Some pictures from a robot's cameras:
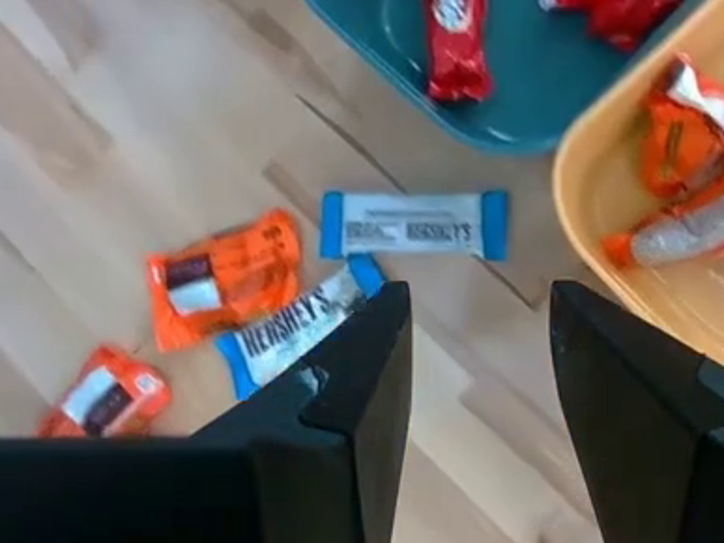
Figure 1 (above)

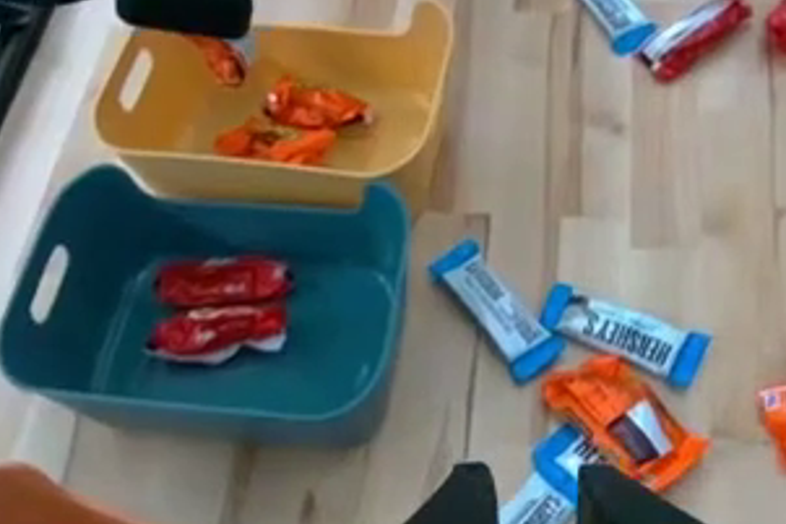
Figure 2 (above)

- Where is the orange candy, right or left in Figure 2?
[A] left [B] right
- [B] right
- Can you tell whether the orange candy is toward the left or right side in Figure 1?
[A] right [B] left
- [B] left
